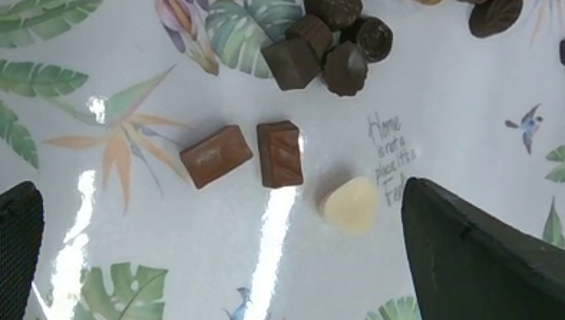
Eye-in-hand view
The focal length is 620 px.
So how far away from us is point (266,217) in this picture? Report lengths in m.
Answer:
0.362 meters
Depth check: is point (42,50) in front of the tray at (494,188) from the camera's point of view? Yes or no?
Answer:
Yes
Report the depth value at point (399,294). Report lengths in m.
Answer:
0.407 meters
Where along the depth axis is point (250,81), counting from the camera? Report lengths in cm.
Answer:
34.6 centimeters
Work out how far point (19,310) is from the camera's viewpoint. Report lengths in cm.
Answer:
12.8 centimeters
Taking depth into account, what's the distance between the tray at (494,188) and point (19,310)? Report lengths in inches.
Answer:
13.9 inches
